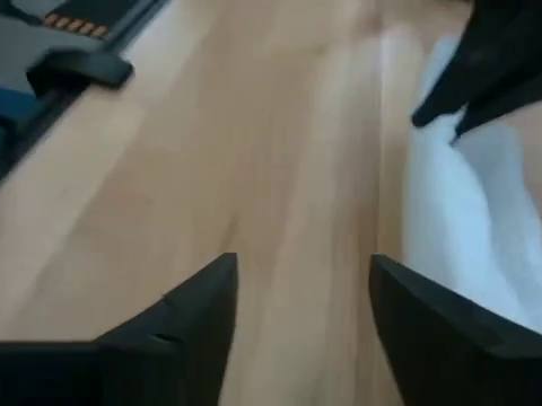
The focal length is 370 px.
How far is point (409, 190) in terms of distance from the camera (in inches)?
7.77

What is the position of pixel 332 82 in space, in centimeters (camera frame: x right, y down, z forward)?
(4.3, -8.4, 25.7)

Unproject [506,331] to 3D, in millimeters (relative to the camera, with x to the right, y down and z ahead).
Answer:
(41, 22, 63)

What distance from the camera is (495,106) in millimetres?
165

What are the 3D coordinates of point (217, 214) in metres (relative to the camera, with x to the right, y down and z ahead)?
(-0.026, 0.006, 0.178)

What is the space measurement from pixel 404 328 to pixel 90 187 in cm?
15.8

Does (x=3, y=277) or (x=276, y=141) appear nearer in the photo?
(x=3, y=277)

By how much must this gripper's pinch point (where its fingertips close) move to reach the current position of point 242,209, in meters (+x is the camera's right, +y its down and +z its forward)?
(-0.026, -0.016, 0.073)

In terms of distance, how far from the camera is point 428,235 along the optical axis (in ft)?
0.586

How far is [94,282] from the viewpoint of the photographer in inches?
5.92

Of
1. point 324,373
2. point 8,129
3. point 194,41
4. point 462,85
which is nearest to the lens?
point 324,373

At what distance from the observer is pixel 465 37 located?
6.36 inches

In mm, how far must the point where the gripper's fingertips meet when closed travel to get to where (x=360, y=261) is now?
69

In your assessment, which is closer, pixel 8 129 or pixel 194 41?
pixel 8 129

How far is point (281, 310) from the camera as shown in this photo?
15.2 cm

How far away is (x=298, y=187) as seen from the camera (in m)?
0.194

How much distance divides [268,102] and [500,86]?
0.129 metres

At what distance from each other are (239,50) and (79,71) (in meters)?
0.110

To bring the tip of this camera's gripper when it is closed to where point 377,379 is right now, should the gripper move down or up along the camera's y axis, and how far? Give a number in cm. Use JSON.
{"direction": "down", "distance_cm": 4.9}

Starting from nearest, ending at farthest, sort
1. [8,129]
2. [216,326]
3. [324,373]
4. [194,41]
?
[216,326] < [324,373] < [8,129] < [194,41]

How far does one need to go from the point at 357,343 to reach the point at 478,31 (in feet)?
0.471

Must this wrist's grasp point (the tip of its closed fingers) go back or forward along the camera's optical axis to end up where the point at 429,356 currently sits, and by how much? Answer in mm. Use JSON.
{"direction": "back", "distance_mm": 36}

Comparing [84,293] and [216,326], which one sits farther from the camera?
[84,293]

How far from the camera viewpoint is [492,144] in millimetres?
225

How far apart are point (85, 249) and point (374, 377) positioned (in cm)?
13.1

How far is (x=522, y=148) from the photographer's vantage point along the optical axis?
234mm

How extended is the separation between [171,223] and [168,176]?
3.0cm
